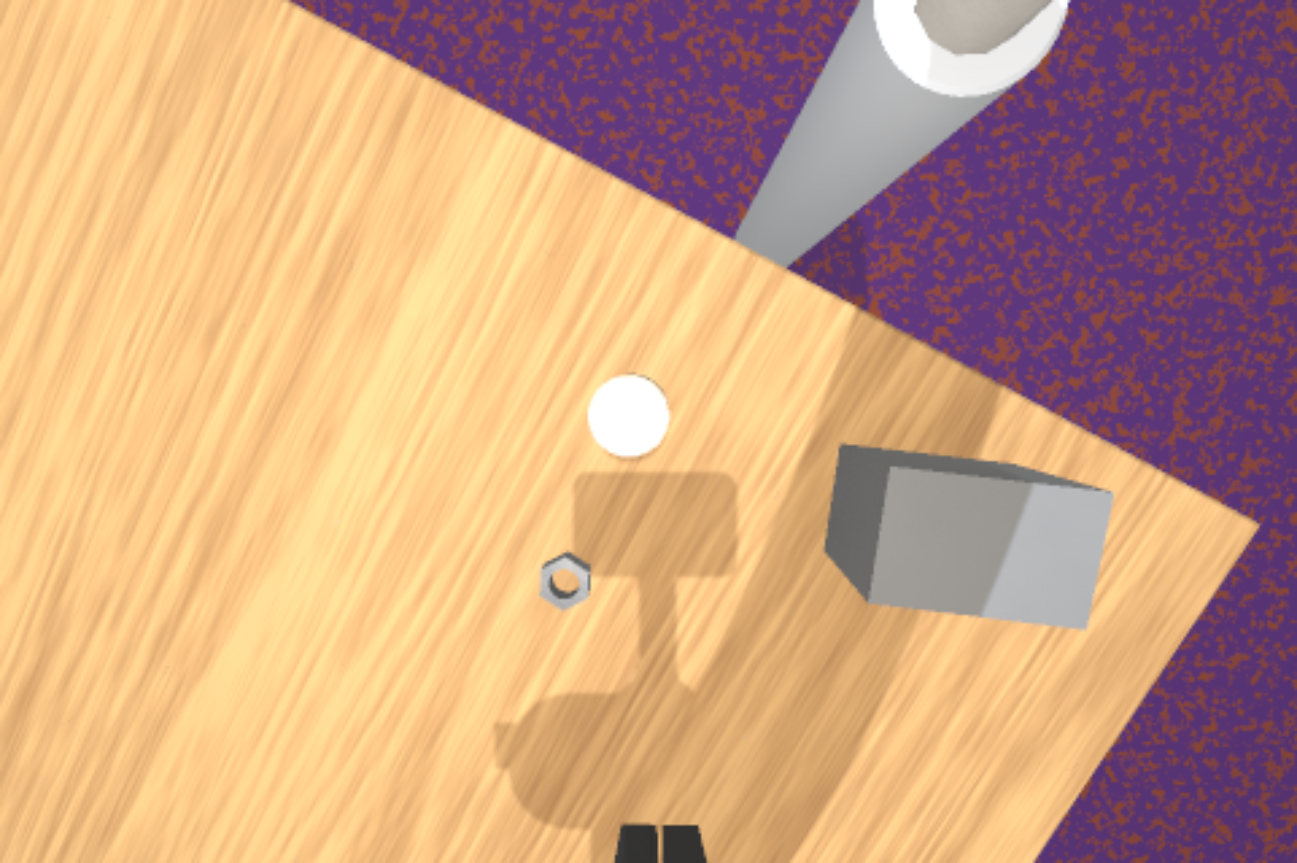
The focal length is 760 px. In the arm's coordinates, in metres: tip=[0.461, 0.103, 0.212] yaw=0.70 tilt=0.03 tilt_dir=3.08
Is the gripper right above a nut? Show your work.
Nut: at (554, 591)
Spot straight below the gripper: (663, 550)
Gap right in the image ≈ -0.059 m
Gap up in the image ≈ -0.021 m
Image right, in the arm's axes = (cos(yaw), sin(yaw)) = (cos(0.70), sin(0.70)) = (0.765, 0.644)
Image up, in the arm's axes = (-sin(yaw), cos(yaw)) = (-0.644, 0.765)
Move = gap right * image right + gap up * image up = -0.059 * (0.765, 0.644) + (-0.021) * (-0.644, 0.765) = (-0.032, -0.054) m
Target = tip + move = (0.461, 0.103) + (-0.032, -0.054) = (0.429, 0.049) m
Distance to move = sqrt((-0.032)^2 + (-0.054)^2) = 0.063 m
Lined up (within 0.02 m)? 0.063 >= 0.02, so no
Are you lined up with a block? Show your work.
Block: at (966, 535)
Spot straight below the gripper: (663, 550)
Gap right in the image ≈ 0.125 m
Gap up in the image ≈ 0.031 m
Image right, in the arm's axes = (cos(yaw), sin(yaw)) = (cos(0.70), sin(0.70)) = (0.765, 0.644)
Image up, in the arm's axes = (-sin(yaw), cos(yaw)) = (-0.644, 0.765)
Move = gap right * image right + gap up * image up = 0.125 * (0.765, 0.644) + 0.031 * (-0.644, 0.765) = (0.076, 0.104) m
Target = tip + move = (0.461, 0.103) + (0.076, 0.104) = (0.537, 0.207) m
Distance to move = sqrt(0.076^2 + 0.104^2) = 0.129 m
Lined up (within 0.02 m)? 0.129 >= 0.02, so no
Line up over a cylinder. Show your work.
Cylinder: at (629, 416)
Spot straight below the gripper: (663, 550)
Gap right in the image ≈ -0.016 m
Gap up in the image ≈ 0.077 m
Image right, in the arm's axes = (cos(yaw), sin(yaw)) = (cos(0.70), sin(0.70)) = (0.765, 0.644)
Image up, in the arm's axes = (-sin(yaw), cos(yaw)) = (-0.644, 0.765)
Move = gap right * image right + gap up * image up = -0.016 * (0.765, 0.644) + 0.077 * (-0.644, 0.765) = (-0.062, 0.049) m
Target = tip + move = (0.461, 0.103) + (-0.062, 0.049) = (0.399, 0.152) m
Distance to move = sqrt((-0.062)^2 + 0.049^2) = 0.079 m
Lined up before the move (within 0.02 m)? 0.079 >= 0.02, so no
